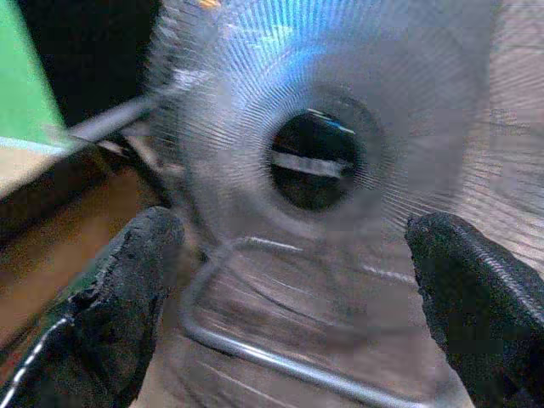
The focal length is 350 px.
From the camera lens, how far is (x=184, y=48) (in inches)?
11.77

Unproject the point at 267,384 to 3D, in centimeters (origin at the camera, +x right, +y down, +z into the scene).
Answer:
(-0.6, 22.8, 42.6)

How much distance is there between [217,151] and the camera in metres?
0.32

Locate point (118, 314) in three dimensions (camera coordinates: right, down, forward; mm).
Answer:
(-29, 22, 65)

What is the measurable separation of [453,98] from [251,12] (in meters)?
0.16

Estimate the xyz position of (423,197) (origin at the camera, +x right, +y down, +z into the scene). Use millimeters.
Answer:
(109, -2, 246)

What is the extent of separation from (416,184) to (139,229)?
0.695ft

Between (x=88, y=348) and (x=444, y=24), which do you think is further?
(x=444, y=24)

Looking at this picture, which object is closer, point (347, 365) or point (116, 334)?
point (116, 334)

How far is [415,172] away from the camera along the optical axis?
0.24 metres

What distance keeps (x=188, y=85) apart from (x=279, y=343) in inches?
13.34

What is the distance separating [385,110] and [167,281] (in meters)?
0.20

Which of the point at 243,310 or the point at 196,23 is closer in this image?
the point at 196,23

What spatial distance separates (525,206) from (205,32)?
0.27m

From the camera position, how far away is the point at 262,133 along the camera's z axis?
0.30m

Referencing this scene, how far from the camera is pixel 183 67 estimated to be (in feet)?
1.00

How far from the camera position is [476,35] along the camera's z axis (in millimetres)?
193

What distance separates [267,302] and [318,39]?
372 mm

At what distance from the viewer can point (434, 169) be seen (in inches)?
9.21

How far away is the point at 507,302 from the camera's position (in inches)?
2.46

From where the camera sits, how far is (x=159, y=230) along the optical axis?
0.288ft

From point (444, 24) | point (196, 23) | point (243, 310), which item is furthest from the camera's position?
point (243, 310)

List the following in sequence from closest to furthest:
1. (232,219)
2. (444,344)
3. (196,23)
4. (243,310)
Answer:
(444,344) < (196,23) < (232,219) < (243,310)
